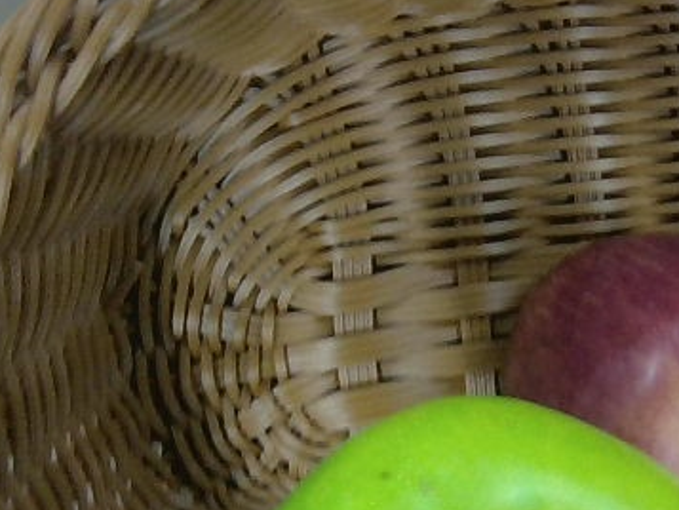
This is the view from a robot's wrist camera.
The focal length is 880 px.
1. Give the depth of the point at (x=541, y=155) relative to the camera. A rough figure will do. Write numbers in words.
Twenty-three centimetres.
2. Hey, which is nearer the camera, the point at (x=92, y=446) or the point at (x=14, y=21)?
The point at (x=14, y=21).
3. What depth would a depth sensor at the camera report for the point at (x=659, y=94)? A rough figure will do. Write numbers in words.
Twenty-three centimetres.
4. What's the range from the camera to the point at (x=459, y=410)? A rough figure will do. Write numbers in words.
Fourteen centimetres.
